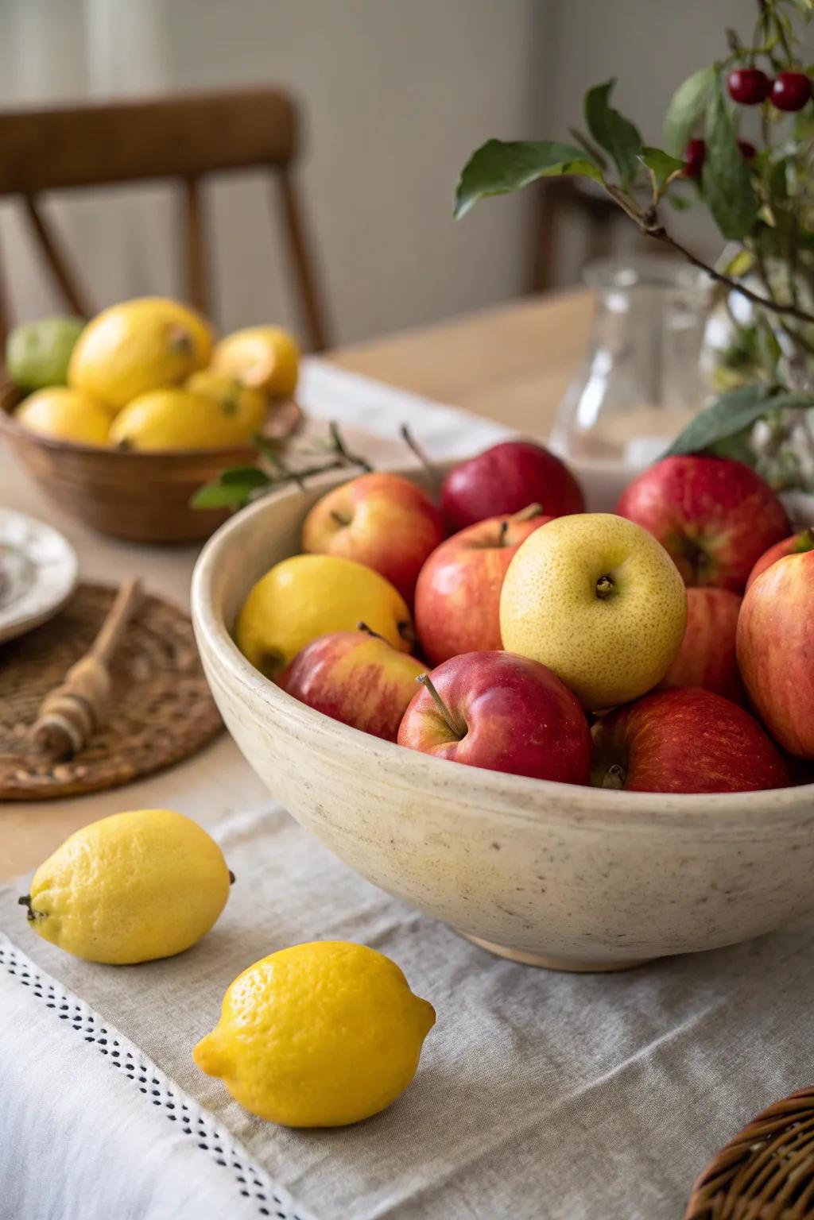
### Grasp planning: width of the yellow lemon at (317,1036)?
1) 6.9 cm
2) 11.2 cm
1

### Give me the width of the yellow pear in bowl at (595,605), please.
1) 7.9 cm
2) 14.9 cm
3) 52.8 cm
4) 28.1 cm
1

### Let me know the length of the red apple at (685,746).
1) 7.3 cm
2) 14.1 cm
1

